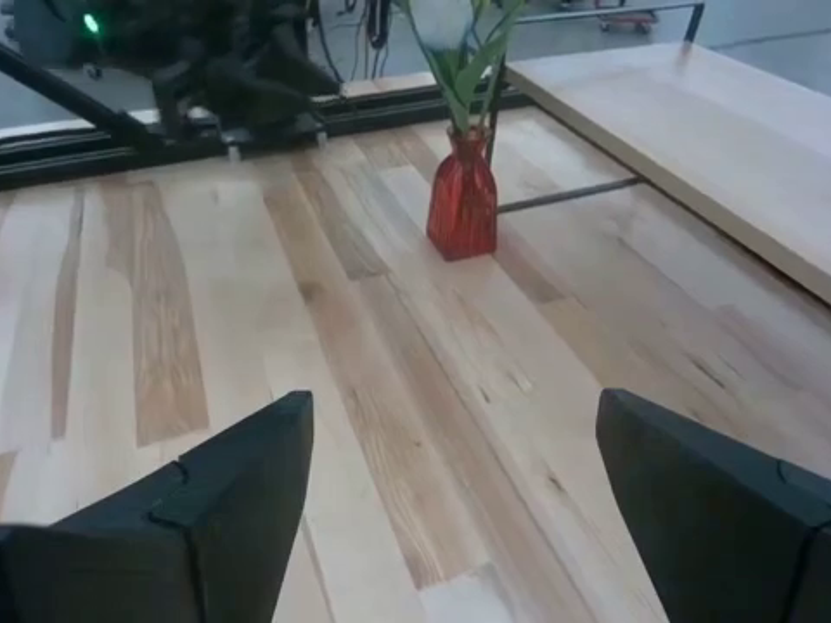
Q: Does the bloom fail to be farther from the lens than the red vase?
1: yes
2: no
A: 1
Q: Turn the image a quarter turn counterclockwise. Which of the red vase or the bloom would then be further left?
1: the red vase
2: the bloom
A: 2
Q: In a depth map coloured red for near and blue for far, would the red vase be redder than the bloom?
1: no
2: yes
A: 1
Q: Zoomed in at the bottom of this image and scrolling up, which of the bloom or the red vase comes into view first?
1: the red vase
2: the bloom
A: 1
